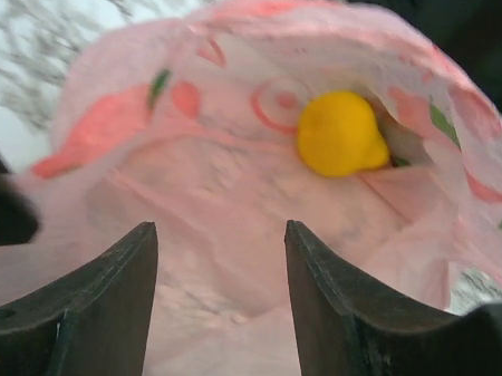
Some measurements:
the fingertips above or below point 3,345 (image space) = above
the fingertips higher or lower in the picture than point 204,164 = lower
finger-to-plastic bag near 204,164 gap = 10 in
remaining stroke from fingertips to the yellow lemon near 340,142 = 7 in
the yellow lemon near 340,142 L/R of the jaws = right
